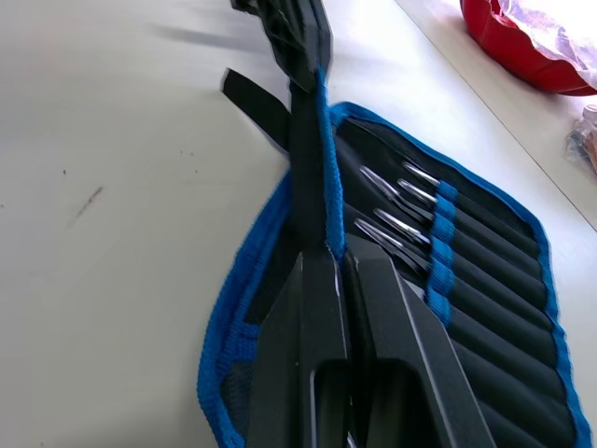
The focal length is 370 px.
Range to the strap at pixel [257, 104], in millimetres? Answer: 197 mm
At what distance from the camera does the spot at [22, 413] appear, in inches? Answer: 3.7 in
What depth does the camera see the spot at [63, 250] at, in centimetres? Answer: 12.3 cm
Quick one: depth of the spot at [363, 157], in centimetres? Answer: 20.9 cm
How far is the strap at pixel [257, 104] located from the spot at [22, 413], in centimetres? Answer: 16.1 cm
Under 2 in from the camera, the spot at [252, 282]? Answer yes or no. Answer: No
